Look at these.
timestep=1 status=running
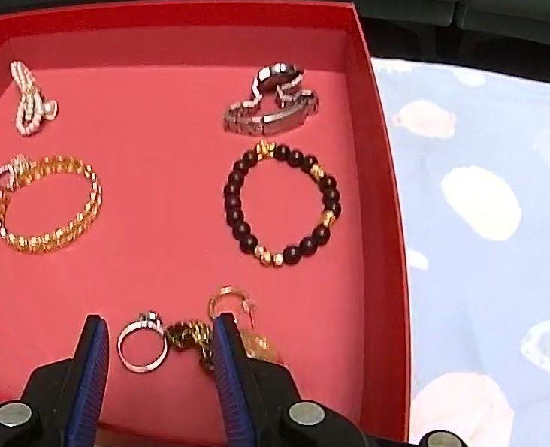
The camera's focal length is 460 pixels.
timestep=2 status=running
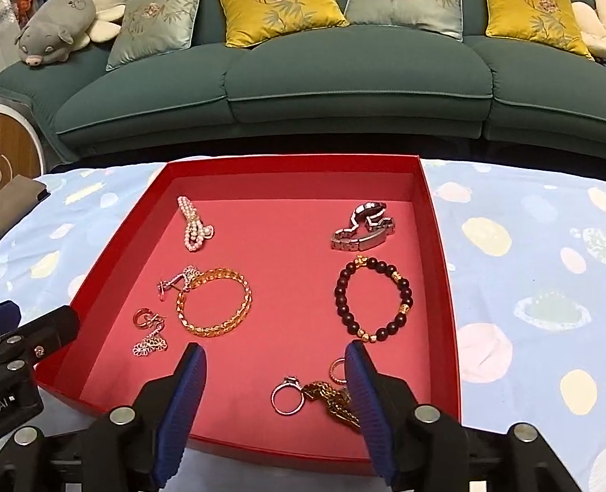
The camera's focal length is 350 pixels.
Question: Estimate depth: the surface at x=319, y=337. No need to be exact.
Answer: About 9 in.

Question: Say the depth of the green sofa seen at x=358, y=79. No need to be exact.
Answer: Approximately 30 in.

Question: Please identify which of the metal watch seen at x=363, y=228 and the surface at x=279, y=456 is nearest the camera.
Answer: Going with the surface at x=279, y=456.

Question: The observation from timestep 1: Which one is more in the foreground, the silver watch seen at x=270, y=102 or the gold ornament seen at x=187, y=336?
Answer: Looks like the gold ornament.

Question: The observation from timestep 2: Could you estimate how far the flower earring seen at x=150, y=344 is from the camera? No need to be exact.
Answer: I'd estimate 9 in.

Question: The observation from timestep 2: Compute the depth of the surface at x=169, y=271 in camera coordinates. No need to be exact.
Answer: That's 11 in.

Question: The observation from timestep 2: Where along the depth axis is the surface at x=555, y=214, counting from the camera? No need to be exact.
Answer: Roughly 11 in from the viewpoint.

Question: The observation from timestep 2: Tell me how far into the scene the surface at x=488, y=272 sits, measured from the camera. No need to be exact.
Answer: Around 10 in.

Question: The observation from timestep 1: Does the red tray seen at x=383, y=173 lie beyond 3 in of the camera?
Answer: yes

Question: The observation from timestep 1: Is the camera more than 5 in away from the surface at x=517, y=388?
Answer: yes

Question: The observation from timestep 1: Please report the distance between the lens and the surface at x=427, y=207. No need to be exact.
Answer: It's about 9 in away.

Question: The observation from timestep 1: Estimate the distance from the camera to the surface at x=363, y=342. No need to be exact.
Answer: Looks like 7 in.

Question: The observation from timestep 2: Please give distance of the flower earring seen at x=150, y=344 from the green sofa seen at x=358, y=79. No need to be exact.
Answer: They're about 30 in apart.

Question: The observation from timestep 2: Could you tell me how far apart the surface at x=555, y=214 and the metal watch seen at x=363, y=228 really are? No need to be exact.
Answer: roughly 8 in

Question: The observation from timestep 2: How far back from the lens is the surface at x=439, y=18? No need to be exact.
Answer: About 36 in.

